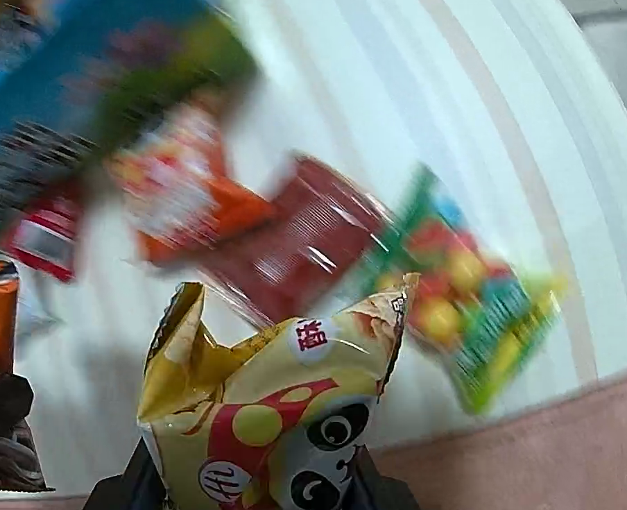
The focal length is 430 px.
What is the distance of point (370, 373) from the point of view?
0.083 metres

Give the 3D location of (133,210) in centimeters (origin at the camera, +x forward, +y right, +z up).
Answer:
(21.3, -9.4, 2.6)

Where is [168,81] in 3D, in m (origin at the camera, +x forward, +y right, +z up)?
(0.193, -0.068, 0.089)

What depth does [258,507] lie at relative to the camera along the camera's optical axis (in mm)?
88

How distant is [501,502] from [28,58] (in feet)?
0.974

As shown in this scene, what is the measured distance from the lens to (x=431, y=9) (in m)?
0.207

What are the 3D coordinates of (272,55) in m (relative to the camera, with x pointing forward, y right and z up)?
(0.229, -0.020, 0.117)

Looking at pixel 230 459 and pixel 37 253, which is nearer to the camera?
pixel 230 459

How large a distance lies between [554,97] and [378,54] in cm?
9.6

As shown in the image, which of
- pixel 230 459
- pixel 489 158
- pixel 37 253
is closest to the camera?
pixel 230 459

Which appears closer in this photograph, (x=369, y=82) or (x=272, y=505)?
(x=272, y=505)

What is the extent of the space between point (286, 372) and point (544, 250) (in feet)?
0.519

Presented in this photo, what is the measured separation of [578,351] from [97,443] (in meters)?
0.297

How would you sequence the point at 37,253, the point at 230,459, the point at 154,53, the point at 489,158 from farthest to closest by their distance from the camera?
the point at 37,253, the point at 489,158, the point at 154,53, the point at 230,459

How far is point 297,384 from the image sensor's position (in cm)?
8.3

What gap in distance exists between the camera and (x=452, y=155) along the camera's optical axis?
200 mm

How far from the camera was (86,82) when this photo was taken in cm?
16.0

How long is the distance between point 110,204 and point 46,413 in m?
0.165

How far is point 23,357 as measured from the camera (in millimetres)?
266

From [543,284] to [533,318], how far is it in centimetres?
1.7

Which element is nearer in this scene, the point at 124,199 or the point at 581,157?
the point at 581,157

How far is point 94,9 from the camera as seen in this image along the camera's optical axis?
0.410 ft

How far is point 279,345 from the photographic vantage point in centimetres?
8.7
